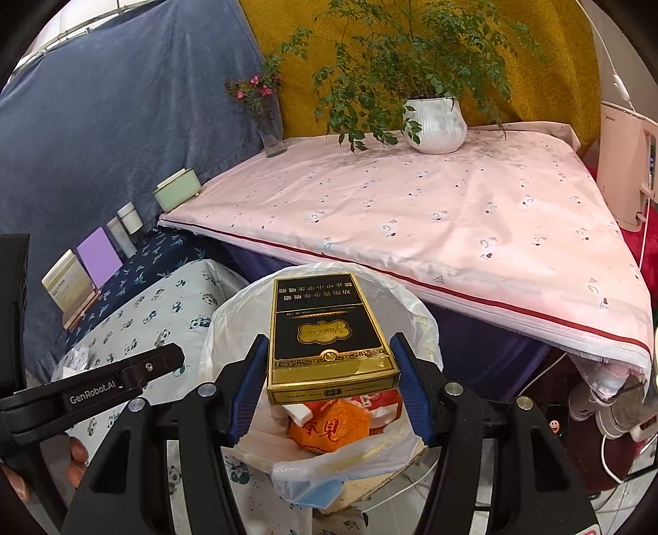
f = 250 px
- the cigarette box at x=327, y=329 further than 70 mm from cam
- Yes
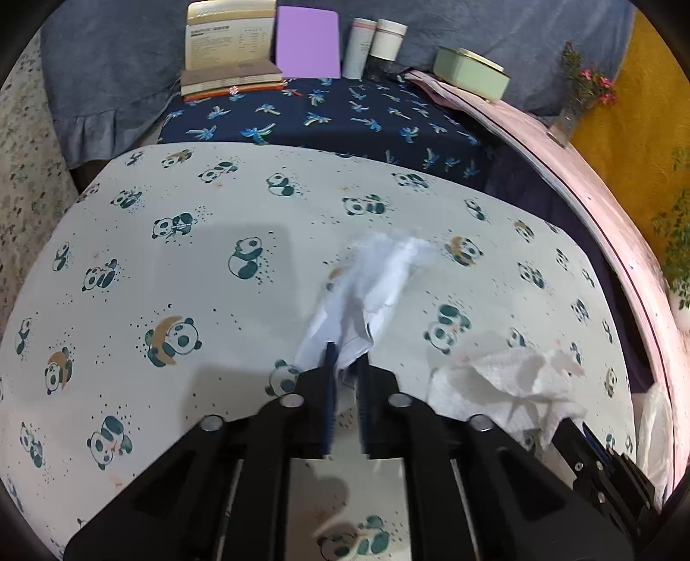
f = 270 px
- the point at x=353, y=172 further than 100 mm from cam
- Yes
